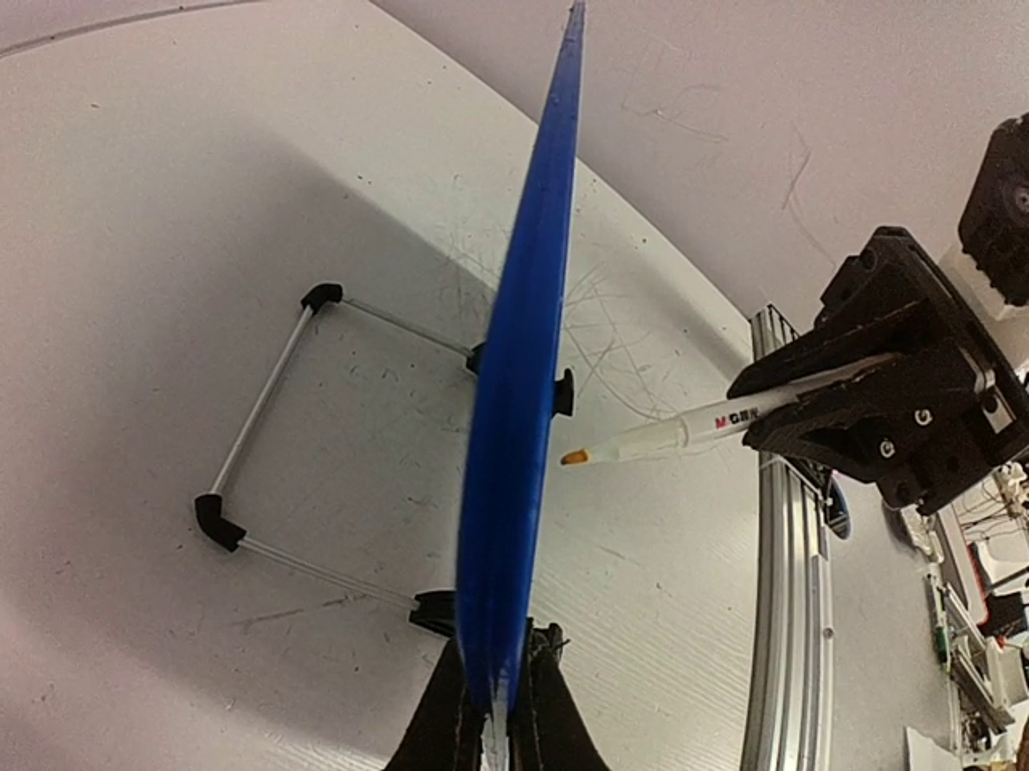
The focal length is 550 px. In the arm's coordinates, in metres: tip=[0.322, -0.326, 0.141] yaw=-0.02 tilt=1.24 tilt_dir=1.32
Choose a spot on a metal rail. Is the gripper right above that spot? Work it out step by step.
Metal rail: at (788, 734)
Where the gripper would land: (311, 704)
Gap right in the image ≈ 0.326 m
Gap up in the image ≈ -0.017 m
Image right, in the arm's axes = (cos(yaw), sin(yaw)) = (cos(-0.02), sin(-0.02)) = (1.000, -0.020)
Image up, in the arm's axes = (-sin(yaw), cos(yaw)) = (0.020, 1.000)
Move = gap right · image right + gap up · image up = 0.326 · (1.000, -0.020) + (-0.017) · (0.020, 1.000) = (0.326, -0.024) m
Goal = tip + move = (0.322, -0.326) + (0.326, -0.024) = (0.648, -0.350) m
Length of the move = √(0.326² + (-0.024)²) = 0.327 m
Lined up (within 0.02 m)? 0.327 ≥ 0.02, so no
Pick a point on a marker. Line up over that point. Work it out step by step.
Marker: at (698, 426)
Where the gripper would land: (311, 704)
Gap right in the image ≈ 0.052 m
Gap up in the image ≈ 0.062 m
Image right, in the arm's axes = (cos(yaw), sin(yaw)) = (cos(-0.02), sin(-0.02)) = (1.000, -0.020)
Image up, in the arm's axes = (-sin(yaw), cos(yaw)) = (0.020, 1.000)
Move = gap right · image right + gap up · image up = 0.052 · (1.000, -0.020) + 0.062 · (0.020, 1.000) = (0.053, 0.061) m
Goal = tip + move = (0.322, -0.326) + (0.053, 0.061) = (0.375, -0.265) m
Length of the move = √(0.053² + 0.061²) = 0.081 m
Lined up already (within 0.02 m)? 0.081 ≥ 0.02, so no
